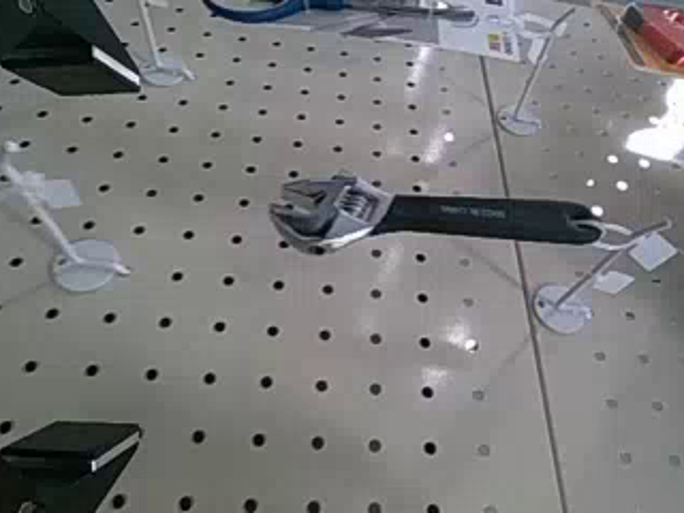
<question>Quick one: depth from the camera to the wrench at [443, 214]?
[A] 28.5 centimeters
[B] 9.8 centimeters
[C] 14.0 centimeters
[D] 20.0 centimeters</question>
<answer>D</answer>
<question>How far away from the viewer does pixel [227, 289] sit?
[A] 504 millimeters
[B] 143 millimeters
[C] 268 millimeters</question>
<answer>C</answer>
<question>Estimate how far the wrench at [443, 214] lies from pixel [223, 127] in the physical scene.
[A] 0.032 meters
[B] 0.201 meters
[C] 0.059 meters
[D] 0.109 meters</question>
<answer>B</answer>
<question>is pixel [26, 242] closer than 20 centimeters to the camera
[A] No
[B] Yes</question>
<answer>A</answer>
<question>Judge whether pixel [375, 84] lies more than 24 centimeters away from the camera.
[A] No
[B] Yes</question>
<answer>B</answer>
